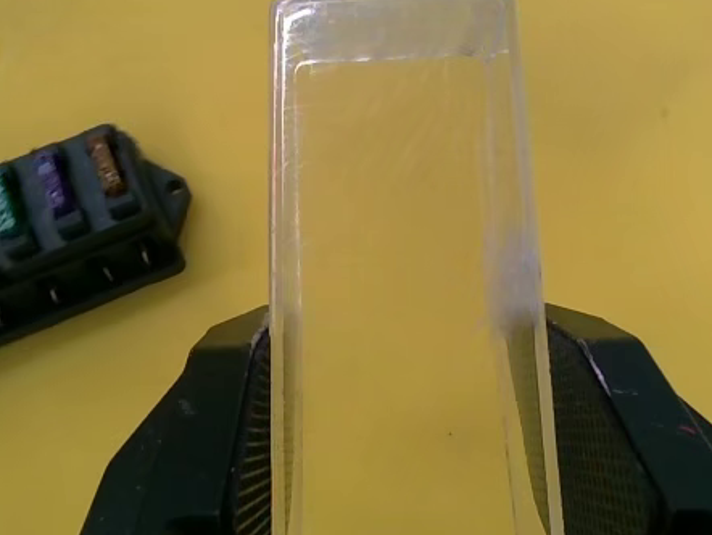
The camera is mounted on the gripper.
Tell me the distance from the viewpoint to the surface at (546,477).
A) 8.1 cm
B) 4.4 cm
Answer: A)
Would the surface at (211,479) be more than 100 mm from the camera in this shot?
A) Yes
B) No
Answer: B)
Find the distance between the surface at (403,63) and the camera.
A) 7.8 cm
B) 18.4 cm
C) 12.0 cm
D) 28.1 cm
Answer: C)
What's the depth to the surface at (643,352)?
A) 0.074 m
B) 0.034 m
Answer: A)
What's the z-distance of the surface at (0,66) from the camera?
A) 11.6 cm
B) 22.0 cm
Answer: B)
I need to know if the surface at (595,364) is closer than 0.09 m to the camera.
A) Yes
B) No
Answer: A)
